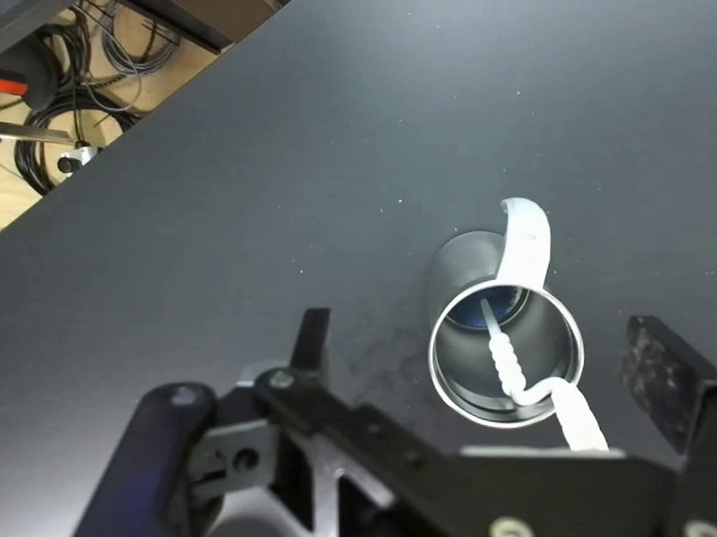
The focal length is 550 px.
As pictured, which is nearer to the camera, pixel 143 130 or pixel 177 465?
pixel 177 465

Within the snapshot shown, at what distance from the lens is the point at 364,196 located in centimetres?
53.5

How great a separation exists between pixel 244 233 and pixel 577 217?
32.5 centimetres

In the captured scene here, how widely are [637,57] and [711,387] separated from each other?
1.473 feet

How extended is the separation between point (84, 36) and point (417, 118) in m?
1.237

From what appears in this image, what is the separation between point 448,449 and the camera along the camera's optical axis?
56.3 cm

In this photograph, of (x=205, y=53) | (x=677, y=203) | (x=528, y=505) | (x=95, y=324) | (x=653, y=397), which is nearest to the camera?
(x=528, y=505)

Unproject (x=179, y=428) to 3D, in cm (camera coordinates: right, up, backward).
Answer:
(-3.2, -2.9, -9.9)

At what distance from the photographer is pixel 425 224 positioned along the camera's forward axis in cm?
52.9

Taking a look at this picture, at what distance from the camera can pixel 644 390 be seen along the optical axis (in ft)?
0.480

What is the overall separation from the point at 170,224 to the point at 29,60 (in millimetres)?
1086

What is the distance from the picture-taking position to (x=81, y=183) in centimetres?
58.1

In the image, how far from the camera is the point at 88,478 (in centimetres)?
63.9

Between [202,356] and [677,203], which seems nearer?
[677,203]

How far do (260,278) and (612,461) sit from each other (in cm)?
49.4

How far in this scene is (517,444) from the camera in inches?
21.65

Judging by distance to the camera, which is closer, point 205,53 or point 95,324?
point 95,324

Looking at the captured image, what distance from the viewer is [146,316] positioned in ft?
1.948

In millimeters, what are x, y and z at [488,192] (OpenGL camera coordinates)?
(123, 73, -515)

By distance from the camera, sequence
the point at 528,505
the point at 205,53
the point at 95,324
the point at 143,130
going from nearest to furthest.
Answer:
1. the point at 528,505
2. the point at 143,130
3. the point at 95,324
4. the point at 205,53

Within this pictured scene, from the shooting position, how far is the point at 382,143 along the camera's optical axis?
0.525m

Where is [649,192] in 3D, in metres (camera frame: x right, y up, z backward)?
(0.266, 0.069, -0.493)

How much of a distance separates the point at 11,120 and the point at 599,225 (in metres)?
1.498
